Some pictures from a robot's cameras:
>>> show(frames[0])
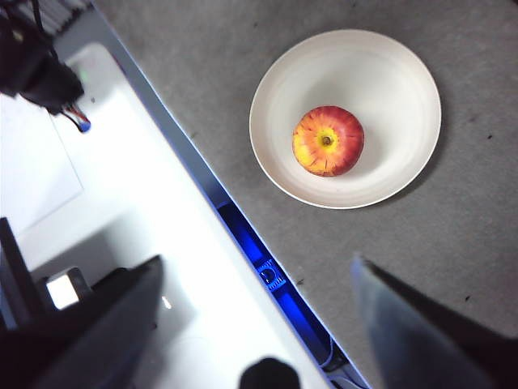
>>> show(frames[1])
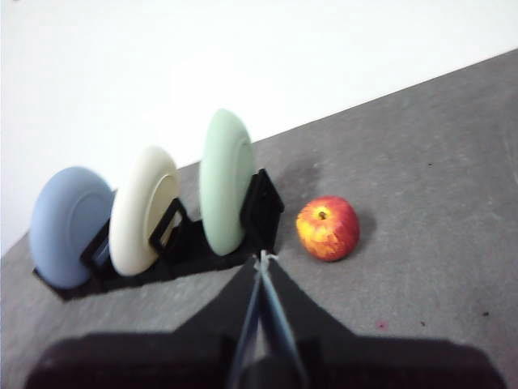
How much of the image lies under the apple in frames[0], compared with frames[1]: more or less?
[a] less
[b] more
[b]
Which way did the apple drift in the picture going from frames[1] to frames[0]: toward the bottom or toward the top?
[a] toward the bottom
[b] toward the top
[b]
